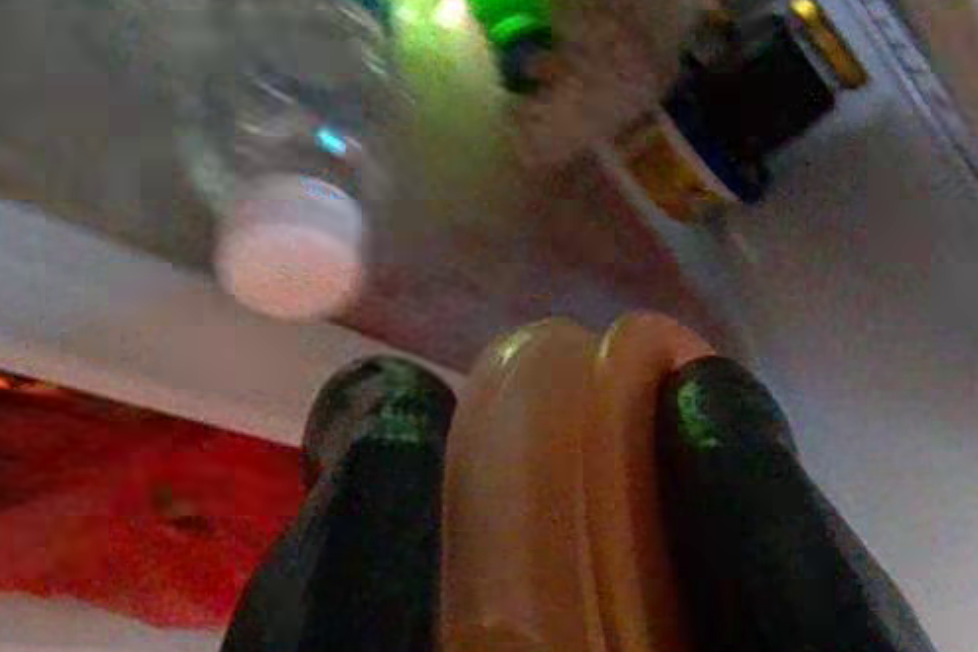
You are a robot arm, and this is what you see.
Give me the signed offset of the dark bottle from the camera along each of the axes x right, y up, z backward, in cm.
(2.2, -1.7, -6.1)
